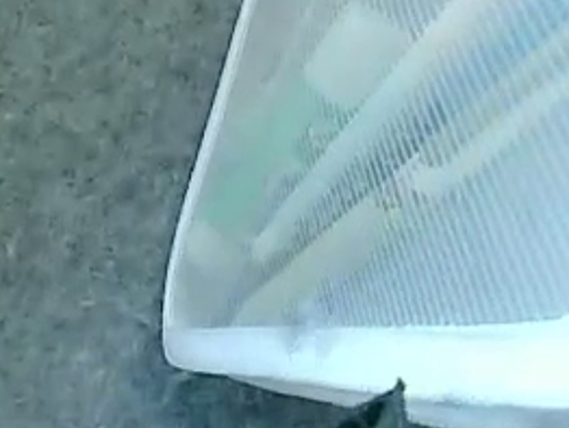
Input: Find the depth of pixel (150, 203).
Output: Roughly 0.318 meters.
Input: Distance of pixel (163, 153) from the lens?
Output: Roughly 0.322 meters.
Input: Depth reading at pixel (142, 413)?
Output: Roughly 0.296 meters.
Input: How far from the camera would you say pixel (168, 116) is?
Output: Roughly 0.326 meters.
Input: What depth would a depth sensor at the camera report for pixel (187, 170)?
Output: Roughly 0.317 meters.
